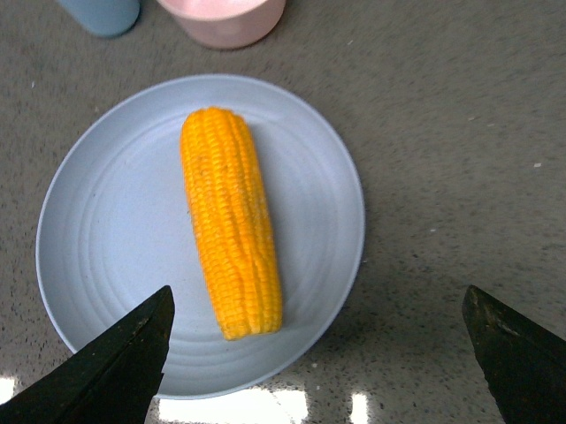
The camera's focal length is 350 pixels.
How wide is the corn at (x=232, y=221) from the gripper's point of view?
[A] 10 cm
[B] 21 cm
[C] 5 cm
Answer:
C
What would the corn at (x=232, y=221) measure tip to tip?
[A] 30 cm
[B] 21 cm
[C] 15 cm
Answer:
C
